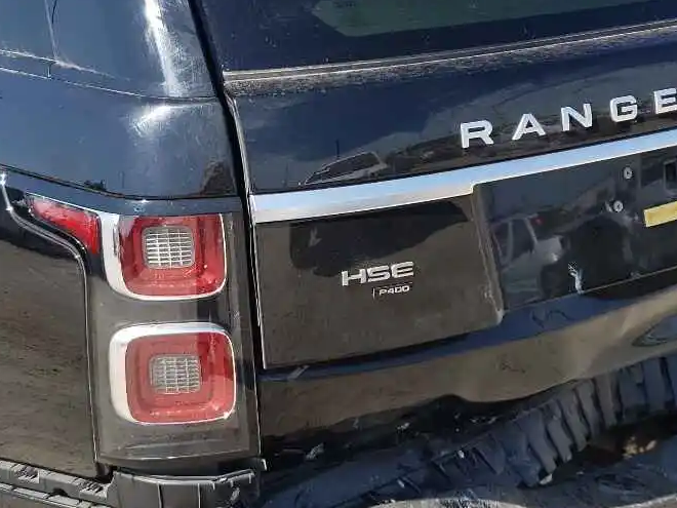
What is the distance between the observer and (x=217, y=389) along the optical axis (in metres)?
1.96

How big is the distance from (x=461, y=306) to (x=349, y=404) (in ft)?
0.80

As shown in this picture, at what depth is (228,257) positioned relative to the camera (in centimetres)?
191

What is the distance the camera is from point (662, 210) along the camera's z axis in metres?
2.27

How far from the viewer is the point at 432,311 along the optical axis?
2046mm

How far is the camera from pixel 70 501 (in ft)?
6.96

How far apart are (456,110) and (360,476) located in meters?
0.63

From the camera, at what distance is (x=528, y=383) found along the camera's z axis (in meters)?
2.22

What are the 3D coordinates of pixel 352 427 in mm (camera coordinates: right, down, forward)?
(22, 288, 2099)

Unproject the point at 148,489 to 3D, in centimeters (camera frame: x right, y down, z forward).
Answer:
(-31, 38, 203)

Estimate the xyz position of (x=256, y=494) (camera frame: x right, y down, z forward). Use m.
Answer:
(-0.13, 0.39, 2.05)

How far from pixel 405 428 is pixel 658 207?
0.60 meters

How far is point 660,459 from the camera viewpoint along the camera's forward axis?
7.92 ft

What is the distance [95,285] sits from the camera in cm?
195

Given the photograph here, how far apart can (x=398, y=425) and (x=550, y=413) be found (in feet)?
1.10

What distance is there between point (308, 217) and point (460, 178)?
0.27 meters

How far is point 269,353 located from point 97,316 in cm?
28

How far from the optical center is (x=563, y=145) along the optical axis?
6.92 ft
